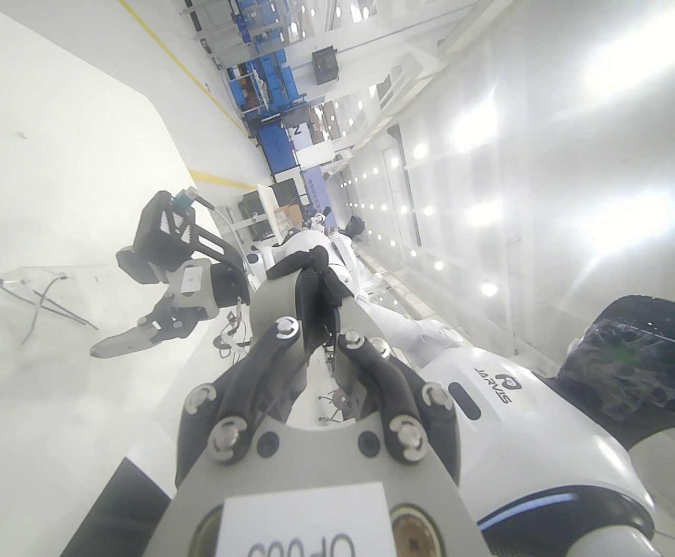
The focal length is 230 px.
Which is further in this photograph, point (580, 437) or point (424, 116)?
point (424, 116)

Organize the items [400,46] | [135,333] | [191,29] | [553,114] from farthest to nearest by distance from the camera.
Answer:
[400,46]
[191,29]
[553,114]
[135,333]

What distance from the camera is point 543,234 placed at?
349.3cm

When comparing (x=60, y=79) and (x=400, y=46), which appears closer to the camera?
(x=60, y=79)

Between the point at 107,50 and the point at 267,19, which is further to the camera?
the point at 267,19

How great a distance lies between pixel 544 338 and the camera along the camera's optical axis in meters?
3.969

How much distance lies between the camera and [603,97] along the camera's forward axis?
101.08 inches

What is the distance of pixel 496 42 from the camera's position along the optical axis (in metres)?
3.407

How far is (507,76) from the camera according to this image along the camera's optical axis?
3.385 m

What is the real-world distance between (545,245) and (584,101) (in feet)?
5.833

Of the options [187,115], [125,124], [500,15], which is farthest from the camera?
[500,15]

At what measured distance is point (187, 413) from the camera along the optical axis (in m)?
0.071

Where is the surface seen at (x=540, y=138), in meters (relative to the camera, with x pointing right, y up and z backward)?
(2.939, 1.876, -3.204)

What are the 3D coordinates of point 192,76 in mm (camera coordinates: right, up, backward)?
(-1793, 2706, -3183)

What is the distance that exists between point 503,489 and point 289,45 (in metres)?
6.233

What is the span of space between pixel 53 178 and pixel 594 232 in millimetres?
4621

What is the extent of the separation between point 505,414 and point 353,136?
742.6cm

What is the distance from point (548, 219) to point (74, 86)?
475.5cm

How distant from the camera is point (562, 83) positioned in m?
2.843

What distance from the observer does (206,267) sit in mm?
283

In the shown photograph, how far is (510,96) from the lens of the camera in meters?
3.414

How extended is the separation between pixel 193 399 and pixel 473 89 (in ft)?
18.273

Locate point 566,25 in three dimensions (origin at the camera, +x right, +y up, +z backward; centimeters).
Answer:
(275.5, 287.0, -268.0)
